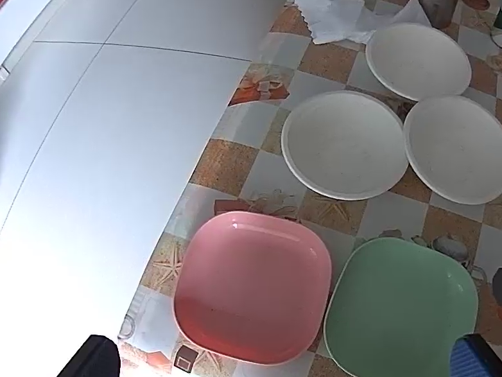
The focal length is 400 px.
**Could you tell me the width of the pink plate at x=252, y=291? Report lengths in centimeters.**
14.3cm

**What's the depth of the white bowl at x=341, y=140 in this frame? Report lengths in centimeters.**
44.0cm

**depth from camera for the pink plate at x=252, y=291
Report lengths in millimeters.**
382mm

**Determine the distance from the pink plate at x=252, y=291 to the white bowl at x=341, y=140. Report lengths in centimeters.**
19.7cm

